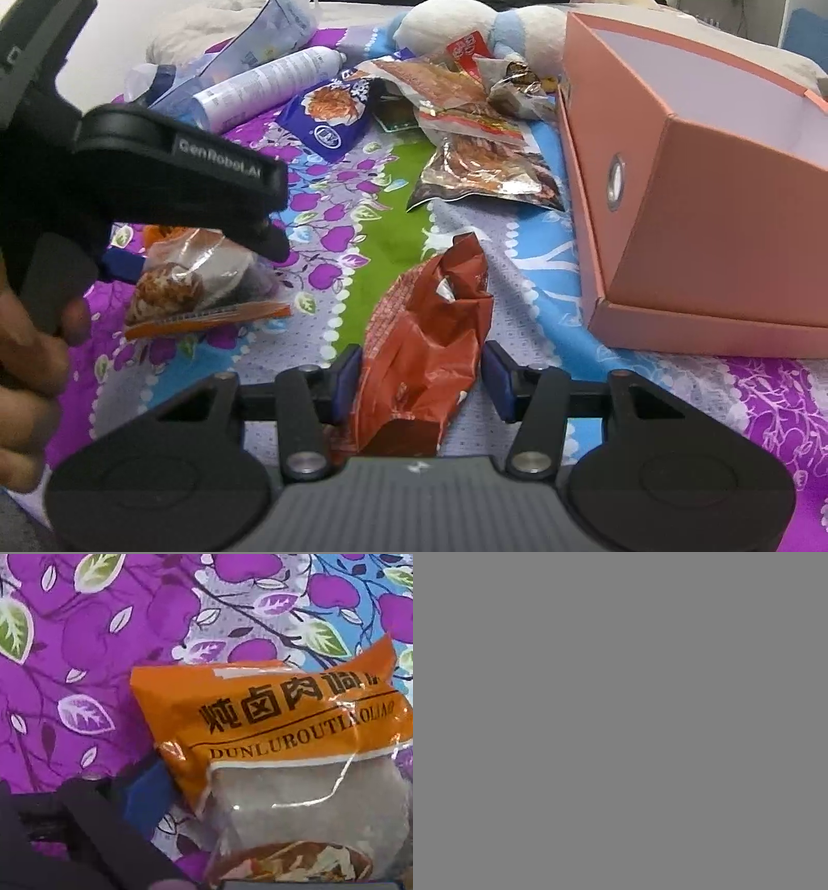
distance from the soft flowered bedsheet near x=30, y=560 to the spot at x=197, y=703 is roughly 11.3 centimetres
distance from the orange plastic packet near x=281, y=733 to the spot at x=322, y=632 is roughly 7.1 centimetres
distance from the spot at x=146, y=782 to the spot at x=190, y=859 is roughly 4.4 centimetres
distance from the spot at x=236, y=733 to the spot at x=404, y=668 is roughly 9.3 centimetres
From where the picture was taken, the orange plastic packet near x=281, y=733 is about 12.6 centimetres away.
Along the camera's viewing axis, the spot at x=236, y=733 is 12.8 centimetres out.
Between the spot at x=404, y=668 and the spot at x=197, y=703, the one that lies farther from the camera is the spot at x=404, y=668.
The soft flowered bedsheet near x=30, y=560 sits 18.8 centimetres from the camera.
